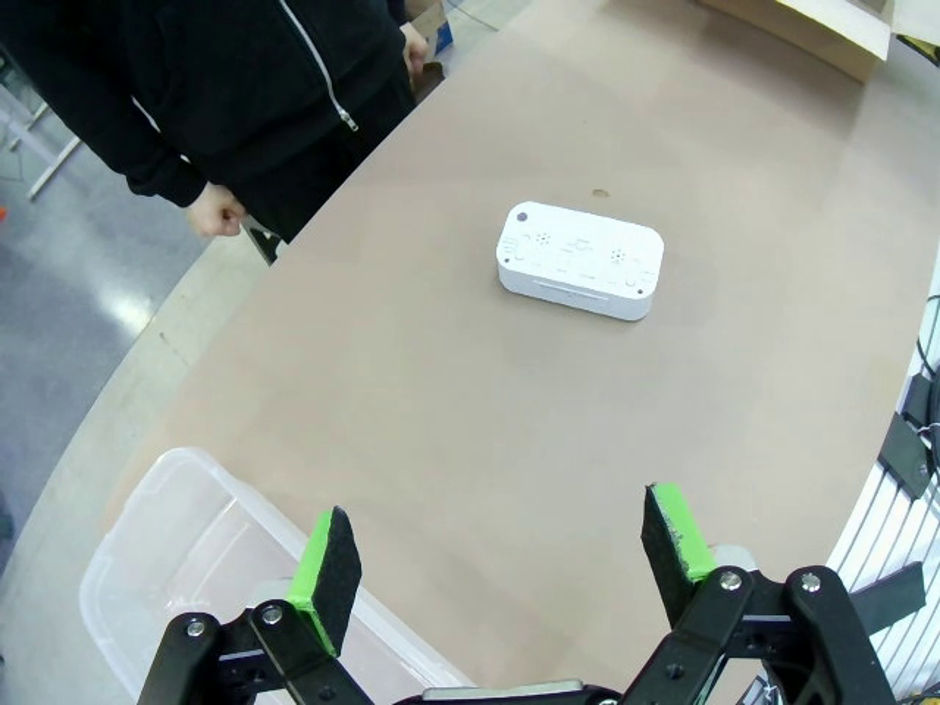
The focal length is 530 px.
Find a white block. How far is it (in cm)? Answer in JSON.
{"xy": [580, 260], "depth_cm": 42.3}
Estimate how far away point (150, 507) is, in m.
0.359
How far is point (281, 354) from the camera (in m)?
0.492
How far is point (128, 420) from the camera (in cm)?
149.2
